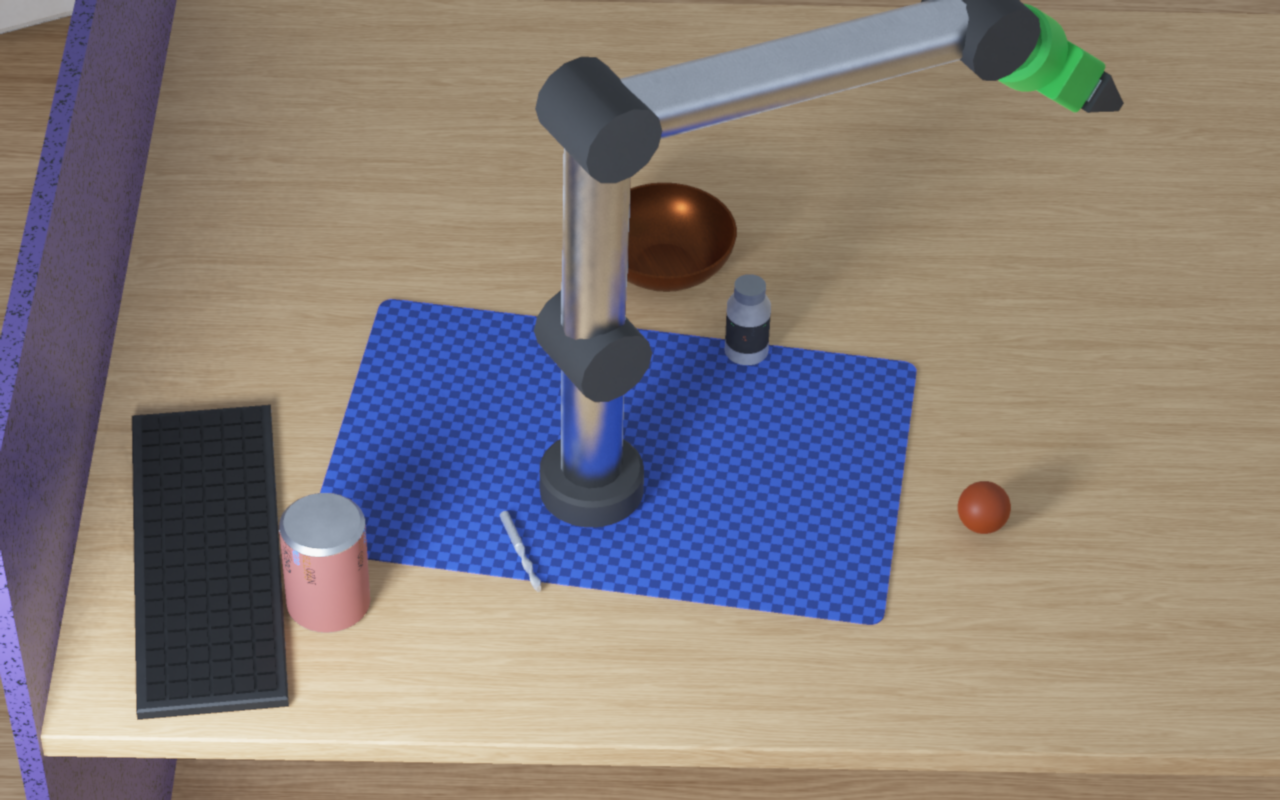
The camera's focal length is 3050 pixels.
- deeper object, the keyboard at (207,564) vs the surface at (402,47): The surface at (402,47)
- deeper object, the bowl at (677,236) vs the surface at (615,272): The bowl at (677,236)
- depth of the bottle at (748,321): 9 feet
